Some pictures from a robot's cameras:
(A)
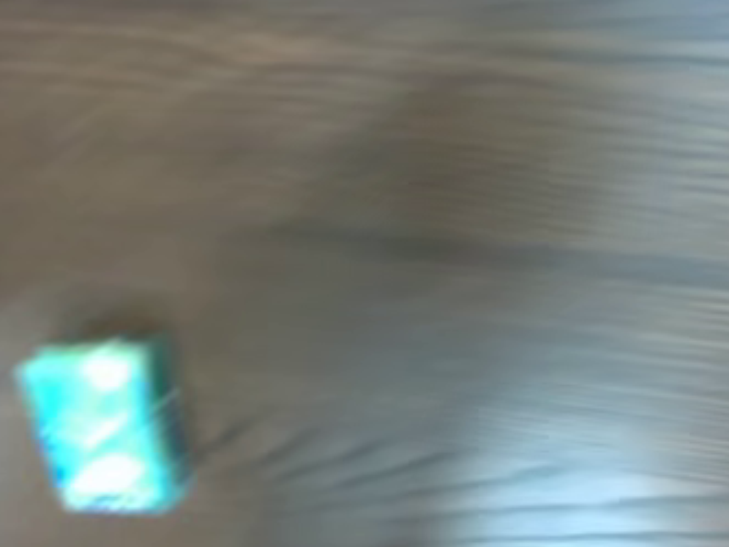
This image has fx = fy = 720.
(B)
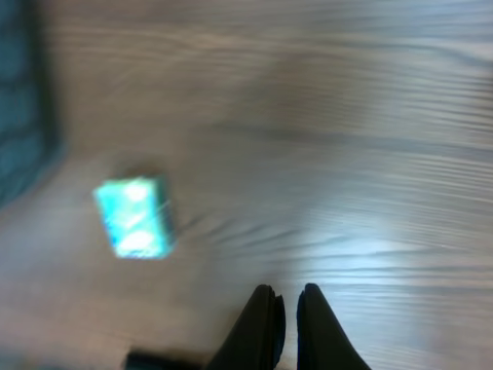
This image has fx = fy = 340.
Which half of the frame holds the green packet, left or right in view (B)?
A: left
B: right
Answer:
A
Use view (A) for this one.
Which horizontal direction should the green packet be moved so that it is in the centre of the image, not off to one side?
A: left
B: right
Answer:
B
